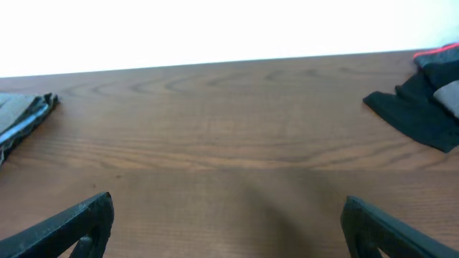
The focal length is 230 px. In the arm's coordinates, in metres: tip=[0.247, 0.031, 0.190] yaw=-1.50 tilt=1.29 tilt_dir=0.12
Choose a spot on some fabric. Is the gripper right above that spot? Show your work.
Fabric: at (447, 93)
Going straight down, the gripper lands: below the picture
Gap right in the picture ≈ 0.320 m
Gap up in the picture ≈ 0.264 m
Picture right, in the arm's axes = (cos(yaw), sin(yaw)) = (cos(-1.50), sin(-1.50)) = (0.071, -0.997)
Picture up, in the arm's axes = (-sin(yaw), cos(yaw)) = (0.997, 0.071)
Move = gap right · picture right + gap up · picture up = 0.320 · (0.071, -0.997) + 0.264 · (0.997, 0.071) = (0.286, -0.300) m
Goal = tip + move = (0.247, 0.031) + (0.286, -0.300) = (0.533, -0.269) m
Length of the move = √(0.286² + (-0.300)²) = 0.414 m
Lined up (within 0.02 m)? 0.414 ≥ 0.02, so no
